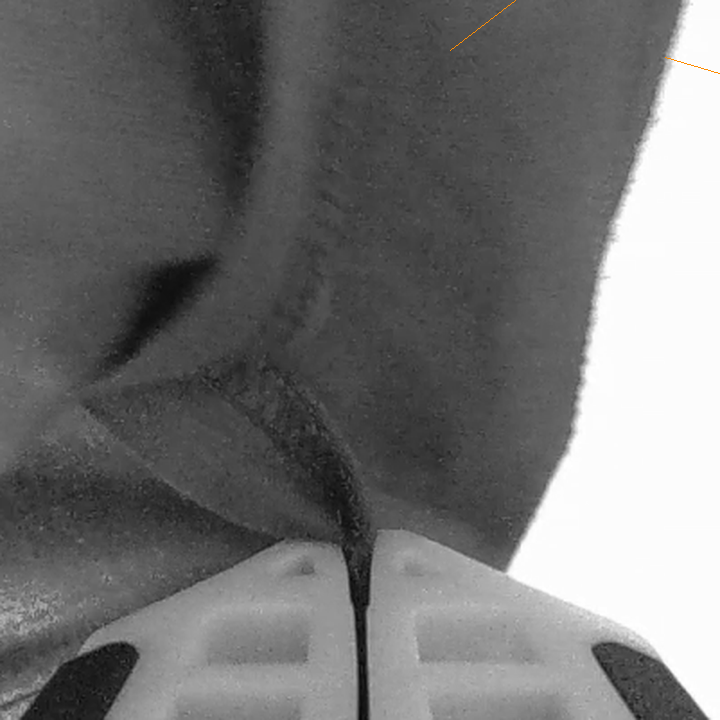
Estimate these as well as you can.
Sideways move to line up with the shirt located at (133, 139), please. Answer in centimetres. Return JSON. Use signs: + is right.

{"right_cm": -2.7}

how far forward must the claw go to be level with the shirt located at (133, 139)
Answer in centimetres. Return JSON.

{"result_cm": 1.4}

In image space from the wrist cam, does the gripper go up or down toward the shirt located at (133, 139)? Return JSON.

{"result": "up"}

